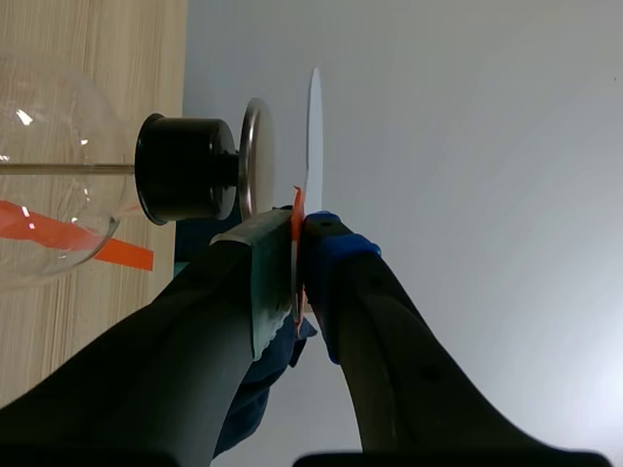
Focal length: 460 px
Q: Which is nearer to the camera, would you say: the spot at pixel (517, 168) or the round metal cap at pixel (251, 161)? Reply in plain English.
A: Looking at the spot at pixel (517, 168) and the round metal cap at pixel (251, 161), what sits nearer the lens is the round metal cap at pixel (251, 161).
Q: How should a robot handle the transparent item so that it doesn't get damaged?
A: Gently, with a light, steady grip
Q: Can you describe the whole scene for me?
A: A dark gripper reaches into view, with a thin white item seen edge-on at its tips. To the left, a clear rounded vessel and a black cylinder with a shiny metal disc appear in front of a light wood surface with an orange strip. The rest of the background is a plain grey surface with a bright glare on the right.
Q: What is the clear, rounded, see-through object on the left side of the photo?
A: A clear glass or plastic vessel
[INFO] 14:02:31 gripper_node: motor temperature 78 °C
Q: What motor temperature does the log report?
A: 78 °C
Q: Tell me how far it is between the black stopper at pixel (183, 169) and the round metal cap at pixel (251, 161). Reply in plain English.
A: As the crow flies, the black stopper at pixel (183, 169) to the round metal cap at pixel (251, 161) is 24 mm.
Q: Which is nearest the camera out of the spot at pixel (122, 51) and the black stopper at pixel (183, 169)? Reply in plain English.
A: Of the spot at pixel (122, 51) and the black stopper at pixel (183, 169), the one in front from the camera's view is the black stopper at pixel (183, 169).
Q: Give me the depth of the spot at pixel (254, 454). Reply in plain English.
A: In camera coordinates, the spot at pixel (254, 454) has a depth of 1688 mm.
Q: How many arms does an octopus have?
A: An octopus has eight arms.
